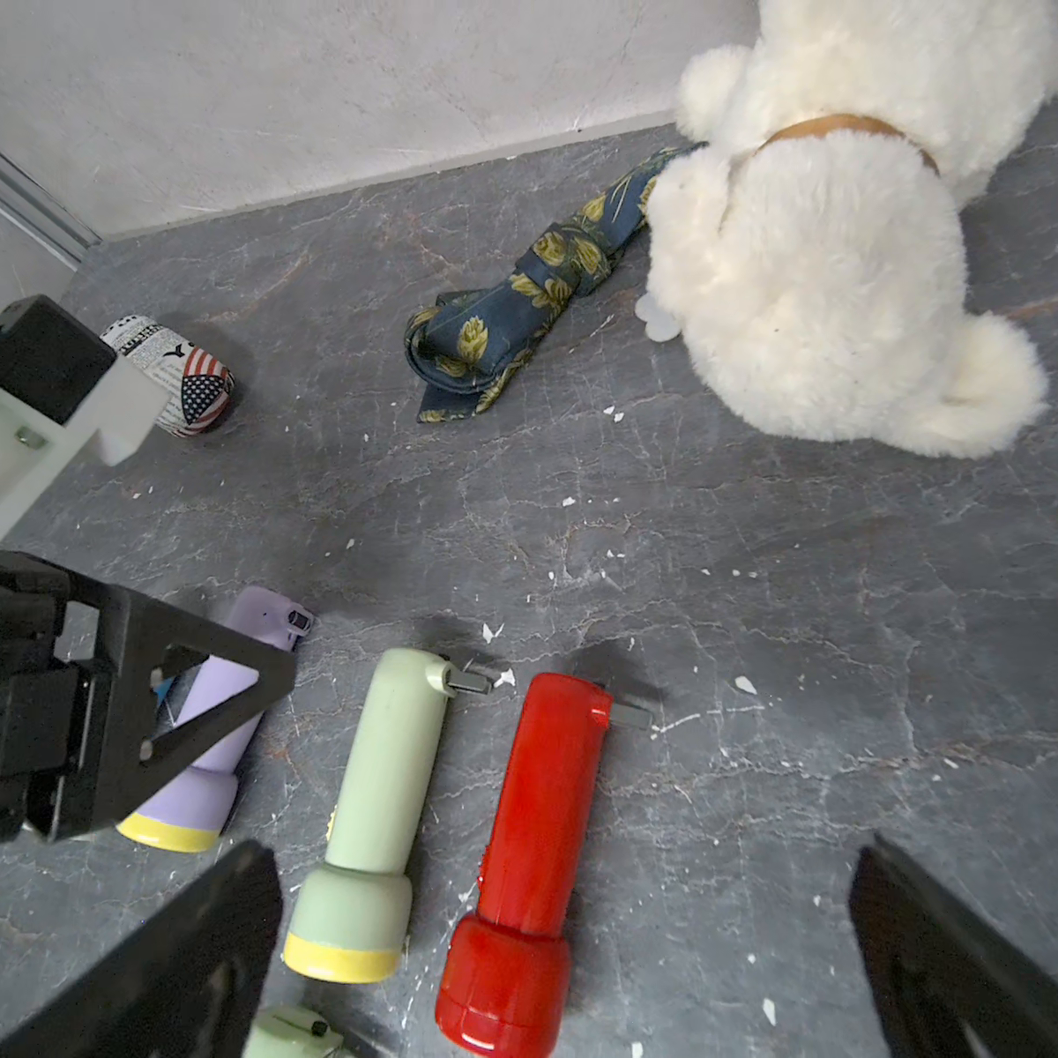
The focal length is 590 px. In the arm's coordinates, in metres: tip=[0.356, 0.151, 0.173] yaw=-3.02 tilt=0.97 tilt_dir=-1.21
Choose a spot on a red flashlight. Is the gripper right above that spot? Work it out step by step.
Red flashlight: at (508, 960)
Where the gripper would land: (708, 859)
Offset right in the picture ≈ -0.066 m
Offset up in the picture ≈ -0.029 m
Picture right, in the arm's axes = (cos(yaw), sin(yaw)) = (cos(-3.02), sin(-3.02)) = (-0.993, -0.121)
Picture up, in the arm's axes = (-sin(yaw), cos(yaw)) = (0.121, -0.993)
Move = offset right * picture right + offset up * picture up = -0.066 * (-0.993, -0.121) + (-0.029) * (0.121, -0.993) = (0.062, 0.037) m
Target = tip + move = (0.356, 0.151) + (0.062, 0.037) = (0.418, 0.188) m
Distance to move = sqrt(0.062^2 + 0.037^2) = 0.072 m
Lined up (within 0.02 m)? 0.072 >= 0.02, so no
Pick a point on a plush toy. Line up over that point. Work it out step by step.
Plush toy: at (860, 122)
Where the gripper would land: (708, 859)
Offset right in the picture ≈ 0.091 m
Offset up in the picture ≈ 0.229 m
Picture right, in the arm's axes = (cos(yaw), sin(yaw)) = (cos(-3.02), sin(-3.02)) = (-0.993, -0.121)
Picture up, in the arm's axes = (-sin(yaw), cos(yaw)) = (0.121, -0.993)
Move = offset right * picture right + offset up * picture up = 0.091 * (-0.993, -0.121) + 0.229 * (0.121, -0.993) = (-0.063, -0.238) m
Target = tip + move = (0.356, 0.151) + (-0.063, -0.238) = (0.293, -0.087) m
Distance to move = sqrt((-0.063)^2 + (-0.238)^2) = 0.246 m
Lined up to begin with (within 0.02 m)? 0.246 >= 0.02, so no
